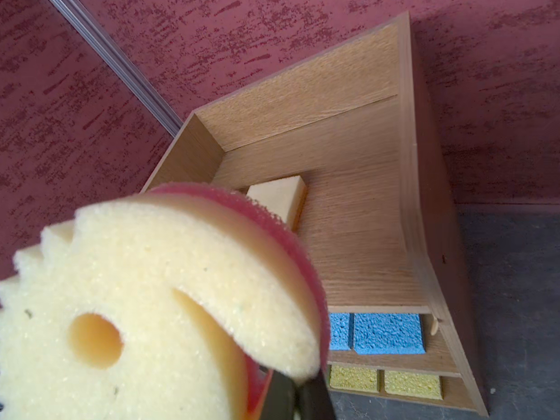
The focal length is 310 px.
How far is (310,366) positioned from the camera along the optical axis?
78 mm

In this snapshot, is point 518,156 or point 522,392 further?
point 518,156

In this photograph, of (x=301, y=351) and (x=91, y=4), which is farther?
(x=91, y=4)

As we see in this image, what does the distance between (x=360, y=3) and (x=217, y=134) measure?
0.878ft

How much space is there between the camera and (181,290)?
81 millimetres

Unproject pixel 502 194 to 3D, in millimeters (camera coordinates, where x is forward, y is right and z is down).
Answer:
(543, 409, -26)

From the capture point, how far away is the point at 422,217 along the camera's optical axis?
0.166 metres

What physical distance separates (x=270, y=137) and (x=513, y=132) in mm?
368

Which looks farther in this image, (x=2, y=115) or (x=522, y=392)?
(x=2, y=115)

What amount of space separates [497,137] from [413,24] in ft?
0.718

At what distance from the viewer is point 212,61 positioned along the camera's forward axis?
0.593 meters

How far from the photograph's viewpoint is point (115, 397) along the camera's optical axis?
90 mm

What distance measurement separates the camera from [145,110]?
0.784 meters

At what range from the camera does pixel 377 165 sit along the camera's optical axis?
31.1 centimetres

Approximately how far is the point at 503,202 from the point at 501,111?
0.638 ft

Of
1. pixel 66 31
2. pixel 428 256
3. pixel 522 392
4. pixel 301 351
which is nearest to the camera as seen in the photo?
pixel 301 351

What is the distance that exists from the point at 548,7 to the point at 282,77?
0.303m

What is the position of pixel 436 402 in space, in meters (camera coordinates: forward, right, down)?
(0.420, 0.217, 0.247)

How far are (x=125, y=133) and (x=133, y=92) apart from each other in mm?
99

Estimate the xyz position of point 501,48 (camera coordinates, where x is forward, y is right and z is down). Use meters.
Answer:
(0.362, 0.277, -0.189)

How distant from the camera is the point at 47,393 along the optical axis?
9.6cm

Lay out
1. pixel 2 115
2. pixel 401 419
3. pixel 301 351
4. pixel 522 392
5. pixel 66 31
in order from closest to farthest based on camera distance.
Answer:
pixel 301 351 < pixel 522 392 < pixel 401 419 < pixel 2 115 < pixel 66 31

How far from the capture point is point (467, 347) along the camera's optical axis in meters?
0.273
